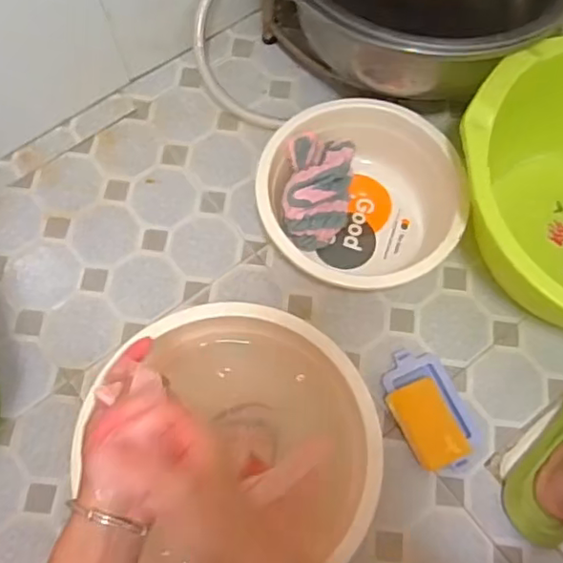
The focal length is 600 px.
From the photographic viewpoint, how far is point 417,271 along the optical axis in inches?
28.65

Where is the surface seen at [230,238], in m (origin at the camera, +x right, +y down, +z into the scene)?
(-0.071, -0.061, 0.838)

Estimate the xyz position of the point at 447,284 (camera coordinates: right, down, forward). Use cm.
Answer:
(22.7, 0.5, 82.1)

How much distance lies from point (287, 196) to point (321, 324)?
0.175 meters

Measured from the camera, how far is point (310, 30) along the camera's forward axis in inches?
32.10

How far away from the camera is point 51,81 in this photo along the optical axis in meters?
0.842

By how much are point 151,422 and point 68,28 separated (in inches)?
25.26

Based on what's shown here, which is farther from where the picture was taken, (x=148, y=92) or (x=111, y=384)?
(x=148, y=92)

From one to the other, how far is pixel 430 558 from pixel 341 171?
482 mm

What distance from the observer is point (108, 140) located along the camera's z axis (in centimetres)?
88.4

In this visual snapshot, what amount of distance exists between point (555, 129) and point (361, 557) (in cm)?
62.1

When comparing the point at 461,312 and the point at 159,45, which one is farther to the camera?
the point at 159,45

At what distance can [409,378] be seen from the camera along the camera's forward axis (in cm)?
75.9

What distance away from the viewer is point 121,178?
0.865m

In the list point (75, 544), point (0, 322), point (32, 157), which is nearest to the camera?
point (75, 544)

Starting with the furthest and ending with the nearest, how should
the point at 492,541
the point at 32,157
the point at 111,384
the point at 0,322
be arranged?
the point at 32,157 → the point at 0,322 → the point at 492,541 → the point at 111,384

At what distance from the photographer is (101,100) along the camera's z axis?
2.990 feet

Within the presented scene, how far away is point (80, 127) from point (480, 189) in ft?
1.895

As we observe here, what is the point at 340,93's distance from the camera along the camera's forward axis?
0.887 meters

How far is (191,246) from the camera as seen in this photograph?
831mm

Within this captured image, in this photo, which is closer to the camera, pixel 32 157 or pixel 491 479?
pixel 491 479

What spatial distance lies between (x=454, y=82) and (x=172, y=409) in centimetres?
62.1

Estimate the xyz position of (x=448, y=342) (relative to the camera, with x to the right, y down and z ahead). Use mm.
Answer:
(221, 80, 791)
